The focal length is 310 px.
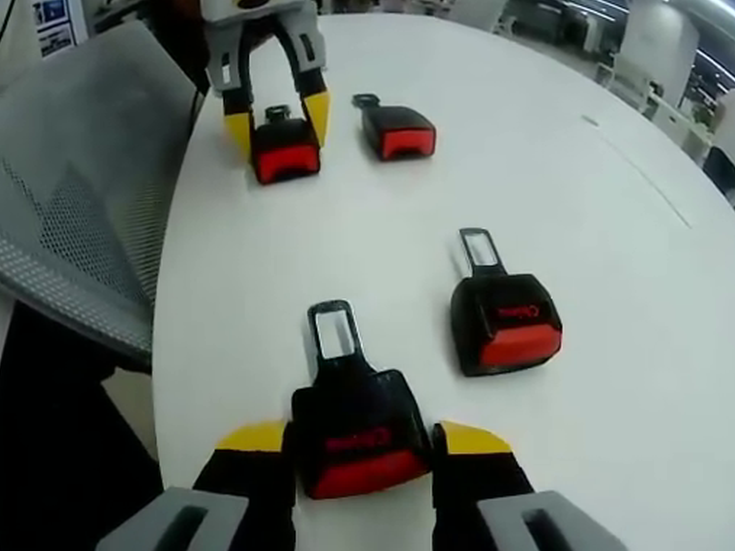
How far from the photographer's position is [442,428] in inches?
4.00

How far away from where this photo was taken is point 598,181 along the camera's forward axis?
0.29 meters

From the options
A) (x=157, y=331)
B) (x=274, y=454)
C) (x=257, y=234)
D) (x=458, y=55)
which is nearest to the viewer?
(x=274, y=454)

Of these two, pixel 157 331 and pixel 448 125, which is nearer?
pixel 157 331

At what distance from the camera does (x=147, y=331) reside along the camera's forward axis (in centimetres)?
15.6

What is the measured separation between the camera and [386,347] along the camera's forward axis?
0.15 m

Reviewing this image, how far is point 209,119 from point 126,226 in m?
0.21

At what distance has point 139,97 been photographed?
231mm

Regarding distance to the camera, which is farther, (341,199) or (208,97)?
(208,97)

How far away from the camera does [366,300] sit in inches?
6.62

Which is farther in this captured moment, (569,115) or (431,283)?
(569,115)

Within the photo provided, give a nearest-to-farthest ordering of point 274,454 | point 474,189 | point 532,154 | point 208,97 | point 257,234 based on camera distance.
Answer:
1. point 274,454
2. point 257,234
3. point 474,189
4. point 532,154
5. point 208,97

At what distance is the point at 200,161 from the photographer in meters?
0.26

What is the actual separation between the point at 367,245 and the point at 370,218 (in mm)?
26

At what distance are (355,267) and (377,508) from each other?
0.13 meters

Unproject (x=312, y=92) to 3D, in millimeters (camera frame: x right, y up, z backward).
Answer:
(-42, 150, -215)

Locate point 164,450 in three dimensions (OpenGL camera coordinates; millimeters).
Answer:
(-98, -84, -107)

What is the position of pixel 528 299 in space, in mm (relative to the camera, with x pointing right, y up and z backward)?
(81, -11, -139)

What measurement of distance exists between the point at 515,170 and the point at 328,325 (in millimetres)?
244

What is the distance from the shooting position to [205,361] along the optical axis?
0.456 ft

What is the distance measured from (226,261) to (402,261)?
4.35 inches

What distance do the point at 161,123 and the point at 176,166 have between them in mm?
69

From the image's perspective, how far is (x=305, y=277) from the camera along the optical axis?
0.577 feet
